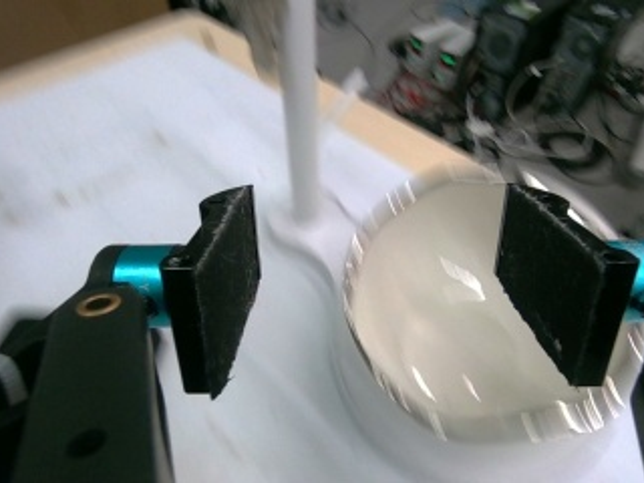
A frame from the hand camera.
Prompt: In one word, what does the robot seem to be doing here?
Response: Grasping

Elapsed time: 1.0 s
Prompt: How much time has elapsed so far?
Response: 1.0 s

Prompt: Camera distance of pixel x=544, y=39? (Unit: centimetres)
Response: 134.3 cm

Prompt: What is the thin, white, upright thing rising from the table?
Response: A white post

Prompt: I want to know how far the post at x=302, y=111 is from the camera. (Unit: centimetres)
Response: 25.0 cm

Prompt: Length of the straight line joining the post at x=302, y=111 and pixel x=224, y=137? (Unit: centimetres)
Response: 18.2 cm

Prompt: Depth to pixel x=91, y=159, please. (Unit: centimetres)
Response: 39.6 cm

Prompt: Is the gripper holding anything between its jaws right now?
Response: Nothing firmly held

